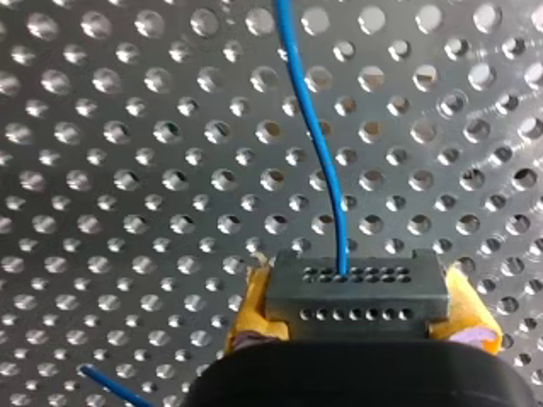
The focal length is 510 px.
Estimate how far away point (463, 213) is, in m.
0.21
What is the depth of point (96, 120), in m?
0.20
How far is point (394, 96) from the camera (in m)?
0.19
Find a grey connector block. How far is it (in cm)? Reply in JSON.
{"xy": [382, 302], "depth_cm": 11.4}
